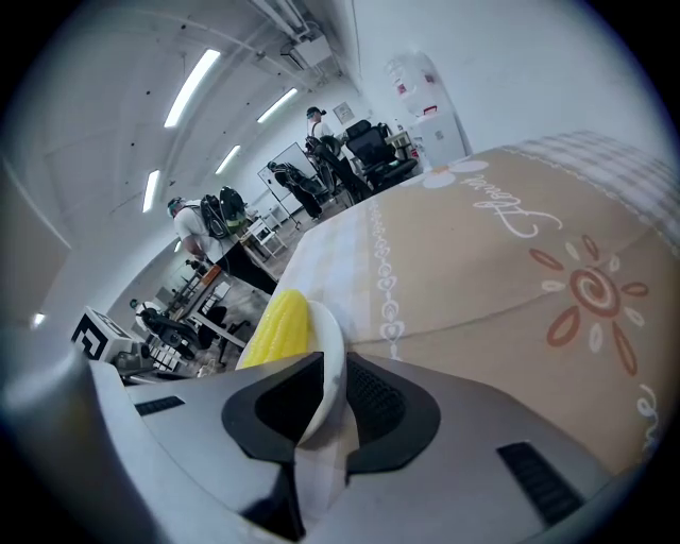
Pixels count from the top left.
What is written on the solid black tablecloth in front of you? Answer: The tablecloth isn't black; it's tan and white, with 'Flower' on it.
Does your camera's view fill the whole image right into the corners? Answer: No, the corners are dark from the fisheye lens.
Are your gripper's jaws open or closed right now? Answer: Nearly closed, around the plate's rim.
Could you estimate how far the spot at (349,143) is from the camera in m? Leave out the unit. Answer: 1.708
